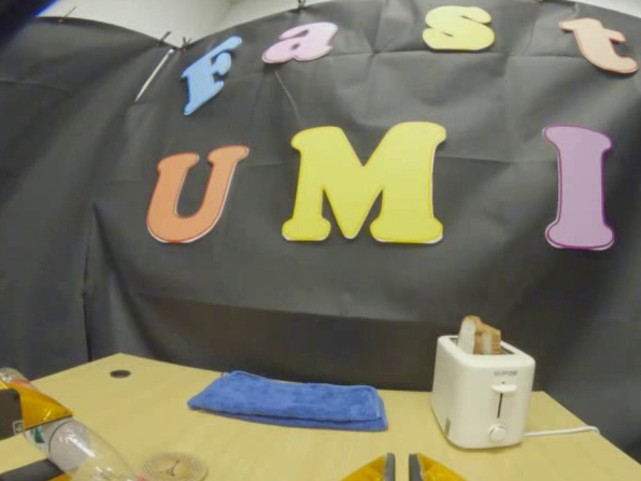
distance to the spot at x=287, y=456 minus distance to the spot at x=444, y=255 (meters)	-0.248
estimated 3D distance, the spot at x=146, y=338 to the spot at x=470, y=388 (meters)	0.971
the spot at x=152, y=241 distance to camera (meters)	1.004
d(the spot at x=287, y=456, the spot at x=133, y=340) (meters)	0.837
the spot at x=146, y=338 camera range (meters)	0.999
